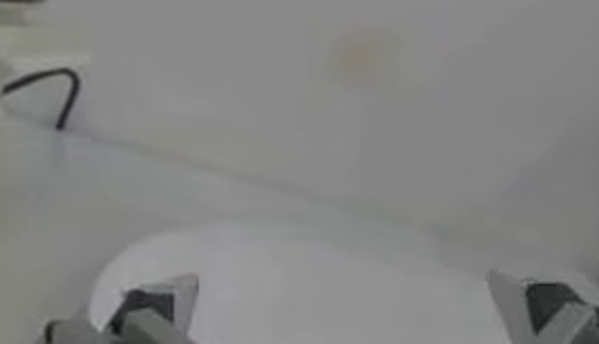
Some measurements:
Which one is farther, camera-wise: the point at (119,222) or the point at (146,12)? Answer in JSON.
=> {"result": "point at (146,12)"}
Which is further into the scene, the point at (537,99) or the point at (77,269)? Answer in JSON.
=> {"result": "point at (537,99)"}
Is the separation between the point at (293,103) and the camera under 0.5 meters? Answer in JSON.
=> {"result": false}
